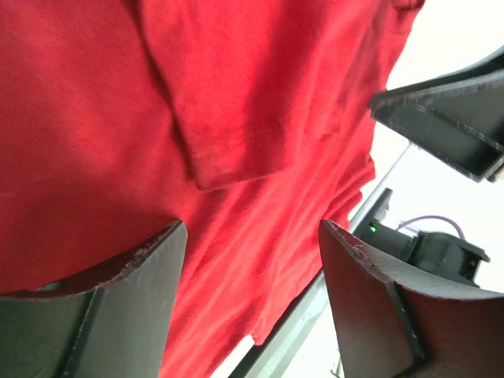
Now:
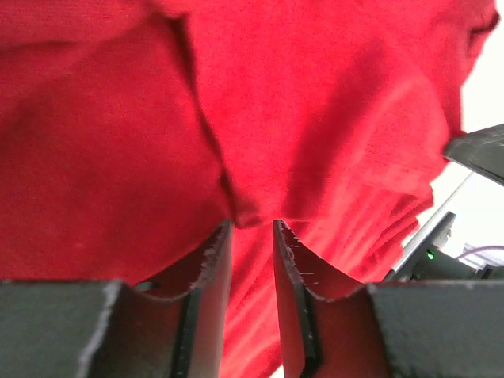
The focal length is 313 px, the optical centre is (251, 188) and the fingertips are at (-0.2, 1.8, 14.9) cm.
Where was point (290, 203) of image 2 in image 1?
[250, 160]
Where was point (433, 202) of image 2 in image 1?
[374, 174]
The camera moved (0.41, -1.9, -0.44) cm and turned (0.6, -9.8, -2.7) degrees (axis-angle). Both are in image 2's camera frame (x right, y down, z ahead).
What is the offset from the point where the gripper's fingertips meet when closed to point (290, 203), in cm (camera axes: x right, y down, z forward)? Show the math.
In image 1: (250, 160)
Lens distortion: small
Without the rotation = (250, 160) rotated by (-0.6, 9.8, 2.7) degrees = (305, 164)
Parallax in y = 164 − 203 = -39 px
Pixels from centre = 164 − 188 = -24 px
Depth = (focal length × move down − pixels from centre × move ahead) ÷ parallax = (313 × (-1.9) − (-24) × (-0.44)) ÷ (-39) = (-594.7 − 10.56) ÷ (-39) = -605.26 ÷ (-39) = 15.5 cm
Right of the camera = (x − centre x) × depth ÷ focal length = (290 − 251) × 15.5 ÷ 313 = 1.9 cm
Down from the camera = (y − centre y) × depth ÷ focal length = (203 − 188) × 15.5 ÷ 313 = 0.7 cm
Offset = (right, down, depth) − fingertips = (1.9, 0.7, 15.5) − (-0.2, 1.8, 14.9) = (2.1, -1.1, 0.6) cm
Between the fingers? maybe
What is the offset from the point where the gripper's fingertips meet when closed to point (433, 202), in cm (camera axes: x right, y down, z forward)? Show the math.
In image 1: (374, 174)
Lens distortion: small
Without the rotation = (374, 174) rotated by (-0.6, 9.8, 2.7) degrees = (441, 184)
Parallax in y = 184 − 202 = -18 px
Pixels from centre = 184 − 188 = -4 px
Depth = (focal length × move down − pixels from centre × move ahead) ÷ parallax = (313 × (-1.9) − (-4) × (-0.44)) ÷ (-18) = (-594.7 − 1.76) ÷ (-18) = -596.46 ÷ (-18) = 33.1 cm
Right of the camera ≈ 19.5 cm
Down from the camera ≈ 1.5 cm
Offset = (right, down, depth) − fingertips = (19.5, 1.5, 33.1) − (-0.2, 1.8, 14.9) = (19.7, -0.3, 18.2) cm
Between the fingers? no
